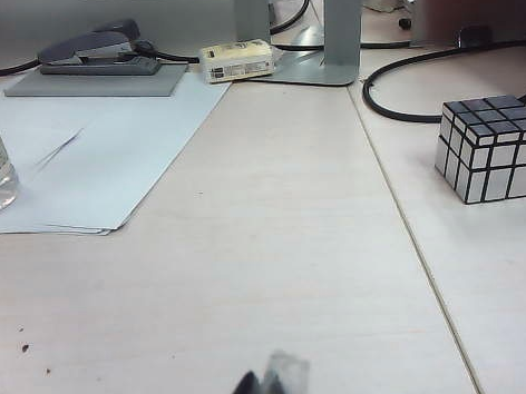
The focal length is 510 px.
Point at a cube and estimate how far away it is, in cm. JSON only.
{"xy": [495, 141], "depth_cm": 34.1}
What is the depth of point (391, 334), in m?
0.27
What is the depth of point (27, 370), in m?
0.26
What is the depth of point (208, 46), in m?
0.63
